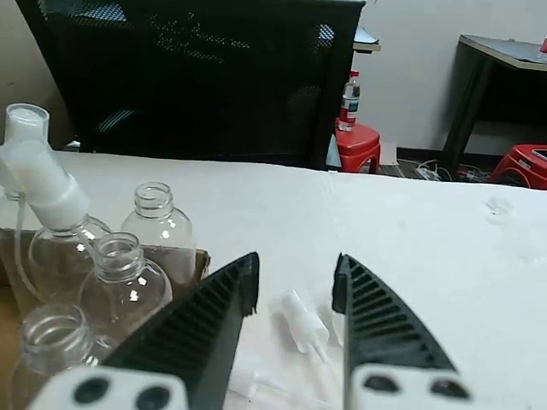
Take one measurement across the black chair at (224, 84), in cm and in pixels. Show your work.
Physical size ≈ 40.7 cm
Edge pixels: (56, 84), (344, 84)
Size in pixels = 344 − 56 = 288 px
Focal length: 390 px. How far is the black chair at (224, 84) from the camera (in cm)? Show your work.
Distance from the camera = focal length × physical size / size in pixels = 390 × 40.7 / 288 = 55.1 cm
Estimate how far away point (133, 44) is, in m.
0.515
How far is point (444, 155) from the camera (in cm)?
166.6
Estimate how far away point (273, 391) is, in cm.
23.1
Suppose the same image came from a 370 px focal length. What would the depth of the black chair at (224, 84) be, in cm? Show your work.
Distance from the camera = focal length × physical size / size in pixels = 370 × 40.7 / 288 = 52.3 cm
